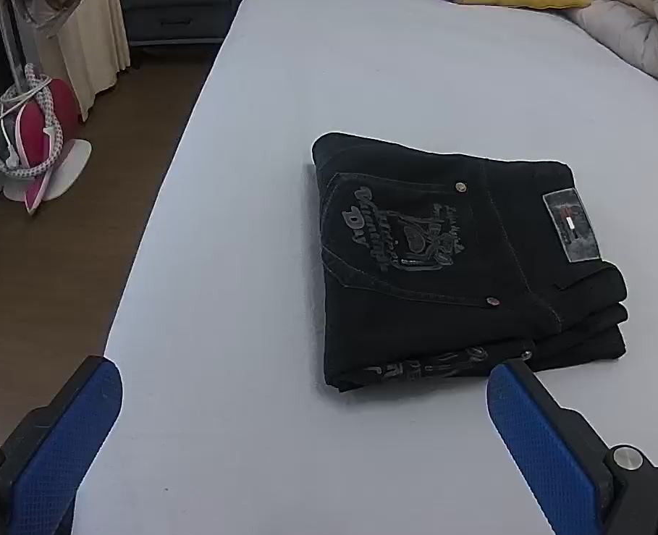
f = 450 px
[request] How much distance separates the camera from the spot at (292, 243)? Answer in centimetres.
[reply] Around 28.4cm.
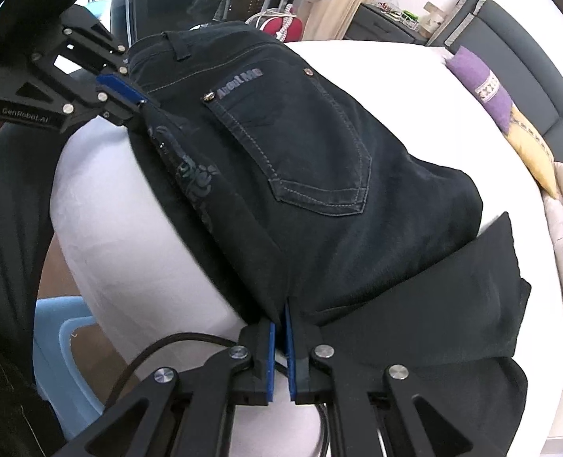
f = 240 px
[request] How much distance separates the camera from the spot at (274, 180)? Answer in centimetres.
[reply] Around 16.3cm.
